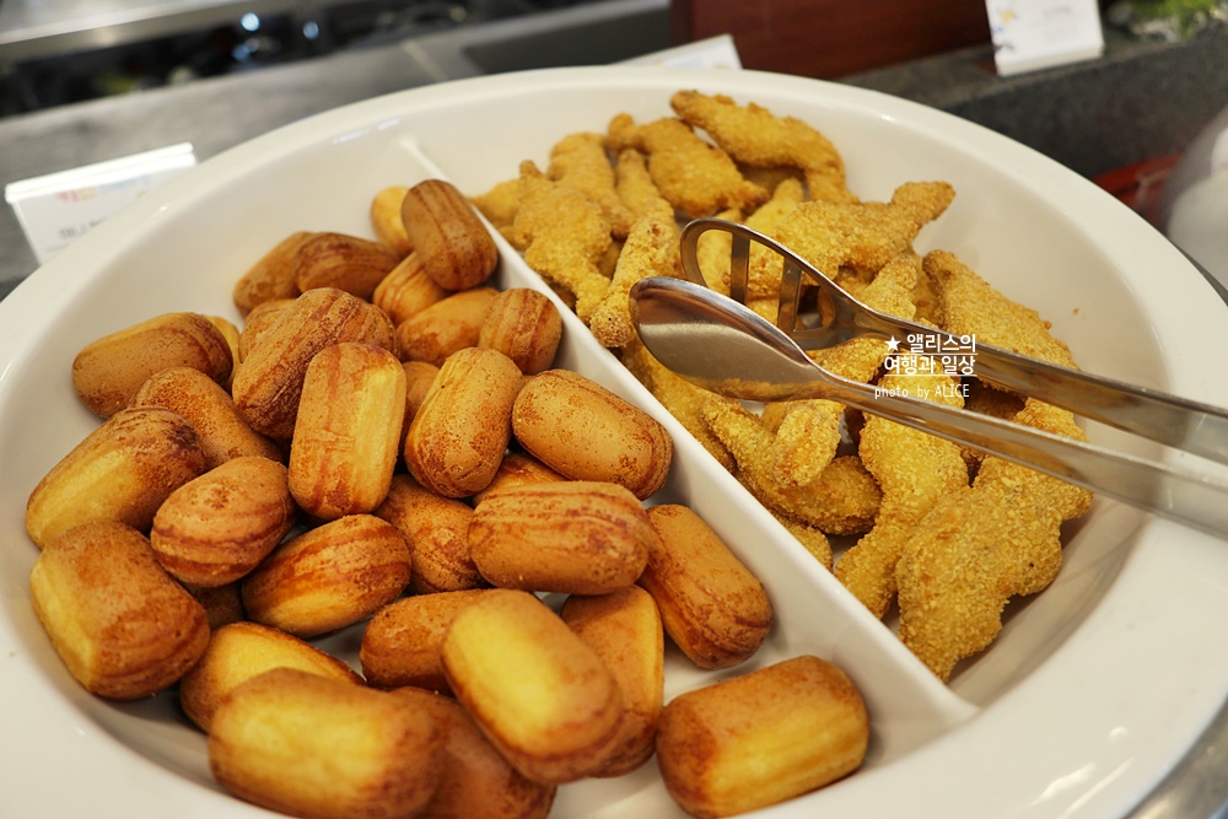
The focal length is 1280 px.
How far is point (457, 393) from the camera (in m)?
0.471
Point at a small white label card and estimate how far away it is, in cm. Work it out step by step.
Location: (695, 55)
Edge pixels: (621, 63), (737, 52)
Span in pixels = √((737 − 621)² + (63 − 52)²) = 117 px
True span ≈ 6.5 cm
Distance from the camera = focal length × true span ÷ span in pixels = 1280 × 6.5 ÷ 117 = 71.1 cm
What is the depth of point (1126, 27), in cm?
79.5
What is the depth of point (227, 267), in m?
0.592
